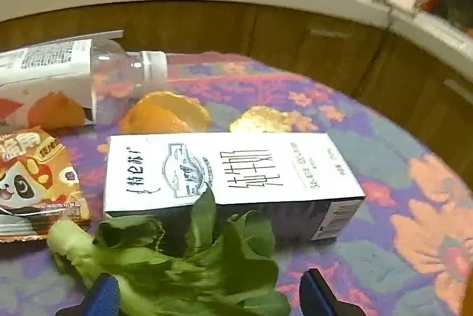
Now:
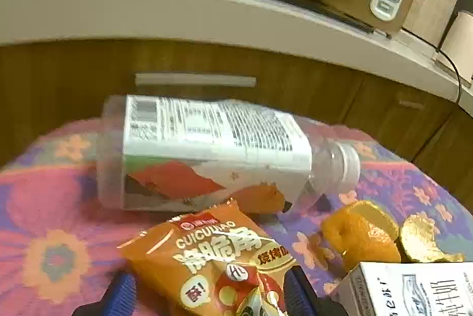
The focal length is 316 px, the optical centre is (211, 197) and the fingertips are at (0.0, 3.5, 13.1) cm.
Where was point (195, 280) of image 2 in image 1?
out of view
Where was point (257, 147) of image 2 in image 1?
[39, 65]
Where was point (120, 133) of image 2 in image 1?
out of view
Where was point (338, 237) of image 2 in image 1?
[127, 126]
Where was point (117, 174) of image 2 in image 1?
out of view
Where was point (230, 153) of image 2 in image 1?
[17, 75]
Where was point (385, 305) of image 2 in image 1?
[126, 170]
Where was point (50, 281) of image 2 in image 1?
out of view
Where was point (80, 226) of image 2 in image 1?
out of view
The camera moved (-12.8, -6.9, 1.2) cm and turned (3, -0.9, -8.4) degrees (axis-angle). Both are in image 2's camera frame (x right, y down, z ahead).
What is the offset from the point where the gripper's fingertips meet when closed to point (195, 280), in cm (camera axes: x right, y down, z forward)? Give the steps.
Same point in image 1: out of view, so can't triangulate
Depth by eye ≈ 14.5 cm
Right of the camera = (x - centre x) * depth / focal length = (195 - 211) * 14.5 / 316 = -0.7 cm
Down from the camera = (y - centre y) * depth / focal length = (280 - 197) * 14.5 / 316 = 3.8 cm
Offset = (right, down, depth) - fingertips = (-0.7, 3.8, 14.5) - (0.0, 3.5, 13.1) = (-0.7, 0.3, 1.4) cm
If I closed now, would that point be between the fingertips? maybe
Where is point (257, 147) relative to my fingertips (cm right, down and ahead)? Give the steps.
Same point in image 1: (39, 65)
Lens distortion: too large to triangulate
Depth by eye ≈ 17.6 cm
Right of the camera = (x - centre x) * depth / focal length = (257 - 211) * 17.6 / 316 = 2.6 cm
Down from the camera = (y - centre y) * depth / focal length = (147 - 197) * 17.6 / 316 = -2.8 cm
Offset = (right, down, depth) - fingertips = (2.6, -2.8, 17.6) - (0.0, 3.5, 13.1) = (2.6, -6.3, 4.5) cm
If I closed now, would that point be between the fingertips? no
